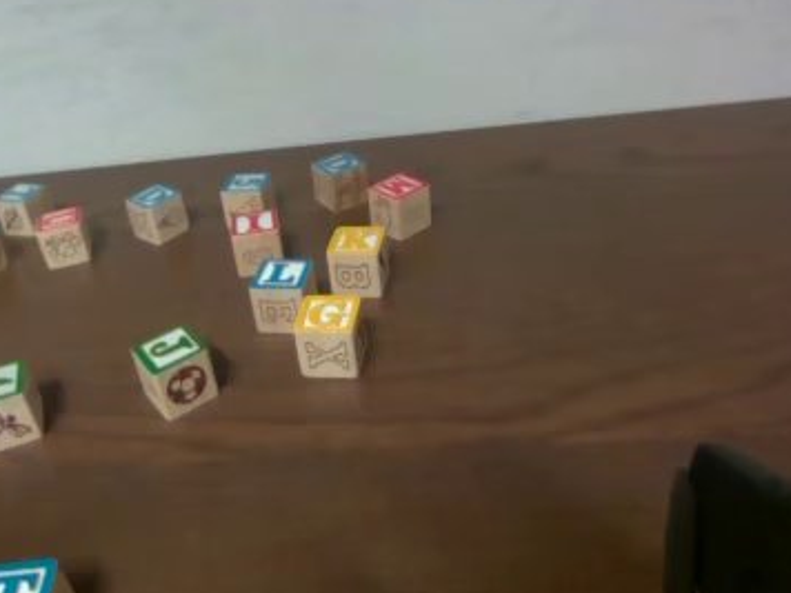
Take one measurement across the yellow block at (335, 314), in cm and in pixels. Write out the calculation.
True size ≈ 3.0 cm
Opposite edges: (298, 314), (358, 314)
Size in pixels = 358 - 298 = 60 px
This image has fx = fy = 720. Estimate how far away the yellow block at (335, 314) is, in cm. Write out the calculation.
Depth = focal length * true size / size in pixels = 720 * 3.0 / 60 = 36.0 cm
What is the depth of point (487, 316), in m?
0.387
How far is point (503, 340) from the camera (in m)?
0.370
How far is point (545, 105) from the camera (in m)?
0.587
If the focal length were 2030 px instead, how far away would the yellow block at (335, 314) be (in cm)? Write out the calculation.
Depth = focal length * true size / size in pixels = 2030 * 3.0 / 60 = 101.5 cm
